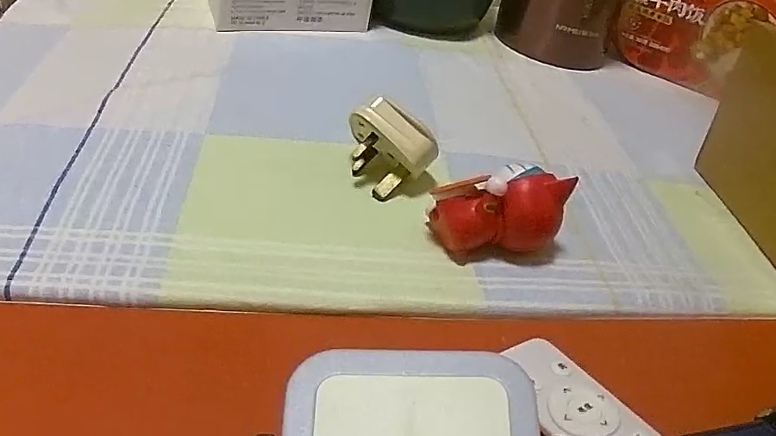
### In top-left-origin pixel coordinates, is the y of the cream plug at <393, 146> minus the y of the remote at <590, 414> positive or negative?
Negative.

### Suppose the remote at <590, 414> gets carried past the cream plug at <393, 146> to its far side. Would it go left or right across the image?
Left.

### In the camera's image, would moving the cream plug at <393, 146> straight to the left head it toward the remote at <590, 414>?
No.

### If the photo is trimmed a little at a time from the bottom, which of the remote at <590, 414> or the cream plug at <393, 146> gets cut off first?
The remote.

